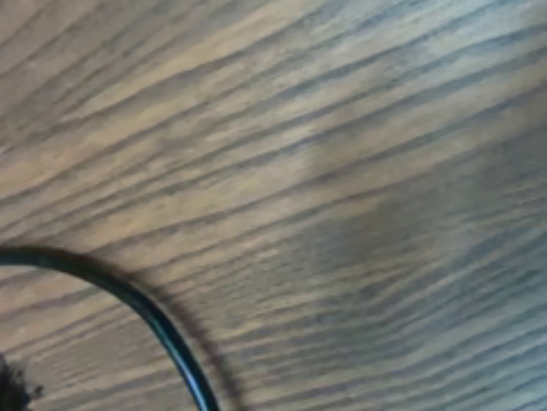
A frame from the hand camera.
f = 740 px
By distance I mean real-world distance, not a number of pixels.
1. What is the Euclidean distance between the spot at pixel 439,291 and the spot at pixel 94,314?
100 mm.
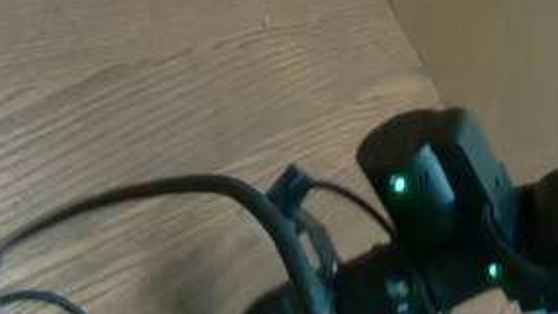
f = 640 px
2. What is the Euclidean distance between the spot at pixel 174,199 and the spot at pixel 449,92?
623 mm.
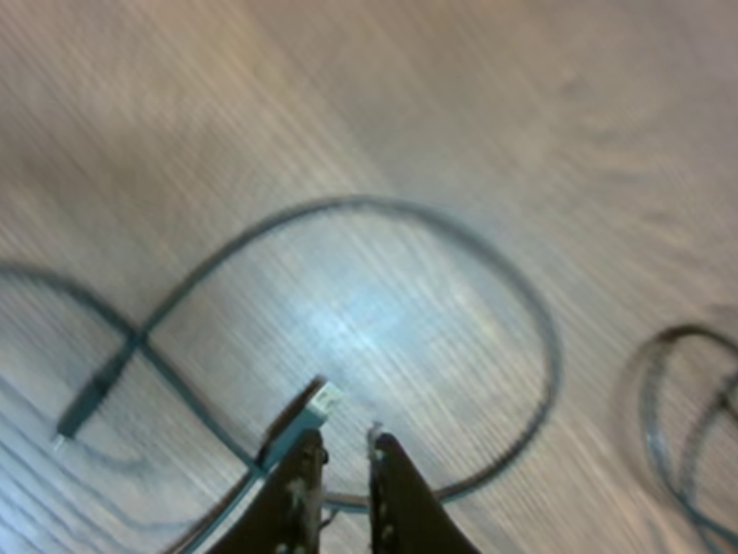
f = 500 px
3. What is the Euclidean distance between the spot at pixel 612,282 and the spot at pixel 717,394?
103 mm.
